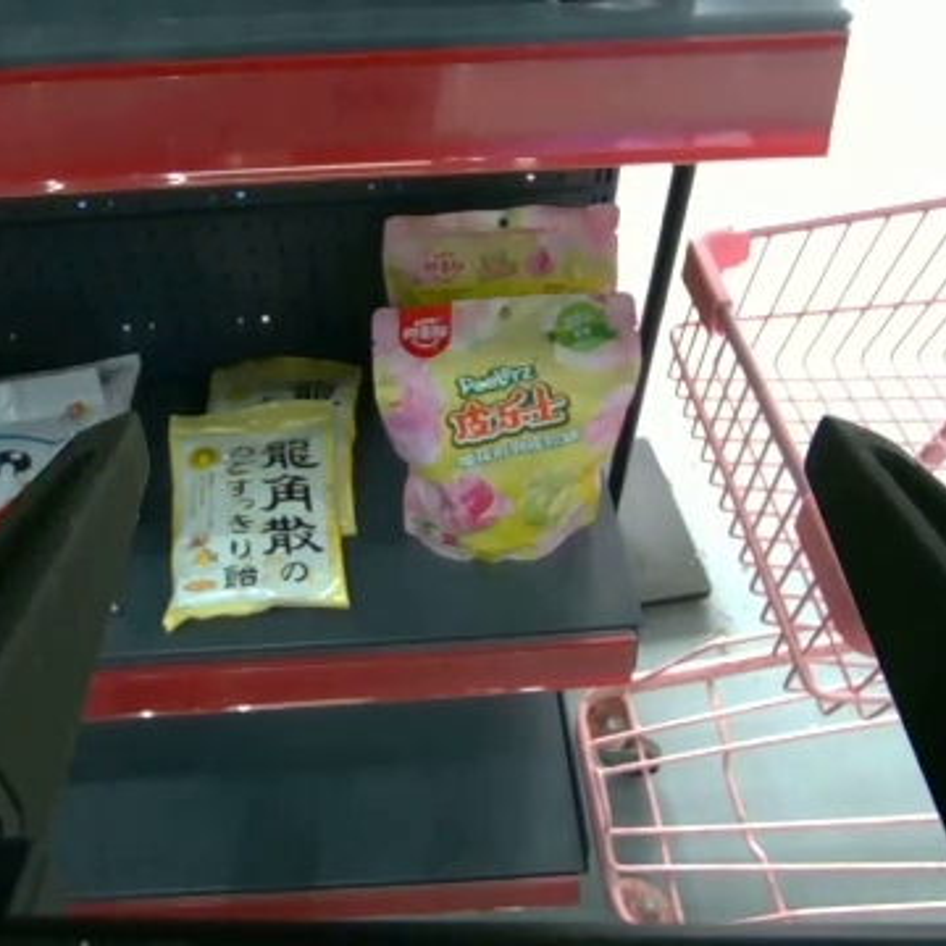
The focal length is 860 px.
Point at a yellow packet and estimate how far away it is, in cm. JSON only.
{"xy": [256, 526], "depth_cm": 63.7}
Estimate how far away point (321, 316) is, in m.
0.74
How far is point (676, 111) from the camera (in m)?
0.29
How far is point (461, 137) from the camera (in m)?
0.28
